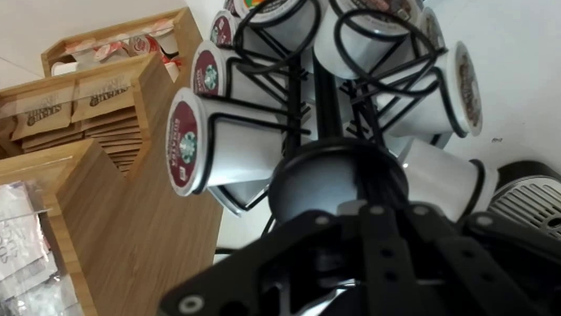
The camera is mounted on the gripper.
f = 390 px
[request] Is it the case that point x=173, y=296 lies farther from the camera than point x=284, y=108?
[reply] no
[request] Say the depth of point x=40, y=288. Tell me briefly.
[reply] About 253 mm from the camera.
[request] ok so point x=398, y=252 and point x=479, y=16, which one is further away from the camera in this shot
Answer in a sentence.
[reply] I'd go with point x=479, y=16.
